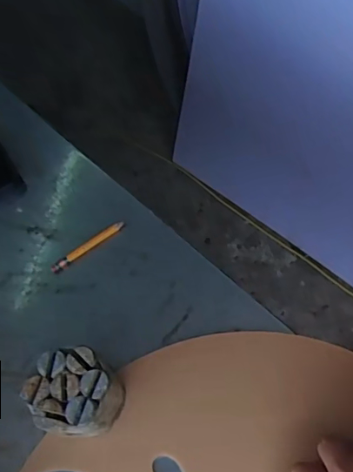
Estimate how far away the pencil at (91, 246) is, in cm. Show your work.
Edges: (51, 271), (123, 222)
Actual size across the line of sight ≈ 9.1 cm
Apparent size = √((123 - 51)² + (271 - 222)²) = 87 px
Focal length ≈ 500 px
Depth = focal length · actual size / apparent size = 500 · 9.1 / 87 = 52.3 cm
